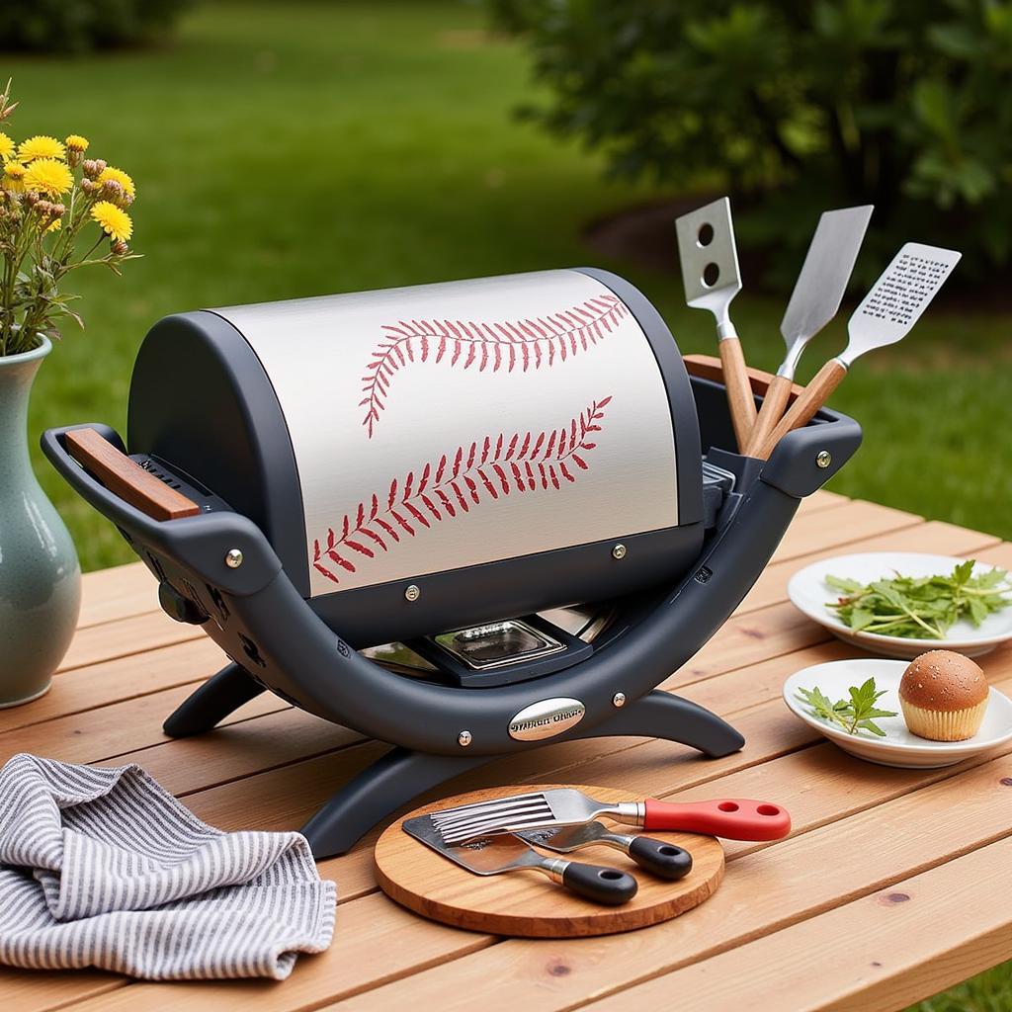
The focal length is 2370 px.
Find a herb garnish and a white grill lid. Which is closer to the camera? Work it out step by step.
Herb garnish: at (849, 708), depth ≈ 189.8 cm
White grill lid: at (464, 424), depth ≈ 172.5 cm
Comparison: 172.5 < 189.8
Closer: white grill lid
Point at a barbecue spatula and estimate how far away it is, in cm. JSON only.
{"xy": [625, 811], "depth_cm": 172.3}
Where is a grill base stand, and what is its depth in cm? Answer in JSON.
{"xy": [439, 769], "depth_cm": 178.6}
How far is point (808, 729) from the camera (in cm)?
195.1
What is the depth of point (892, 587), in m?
2.137
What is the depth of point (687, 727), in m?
1.883
